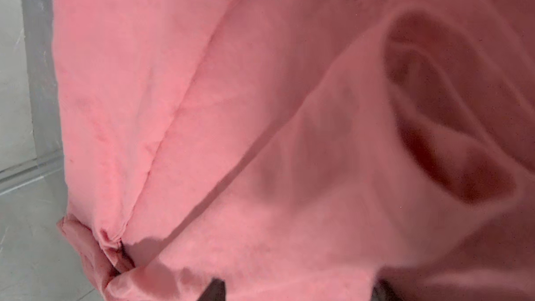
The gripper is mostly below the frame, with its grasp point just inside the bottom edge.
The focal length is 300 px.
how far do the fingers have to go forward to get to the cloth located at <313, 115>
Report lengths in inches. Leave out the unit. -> 0.5
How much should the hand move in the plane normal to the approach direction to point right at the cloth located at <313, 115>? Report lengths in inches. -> right: 0.2, then up: 2.1
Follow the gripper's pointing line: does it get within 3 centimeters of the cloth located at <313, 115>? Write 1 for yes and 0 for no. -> 0
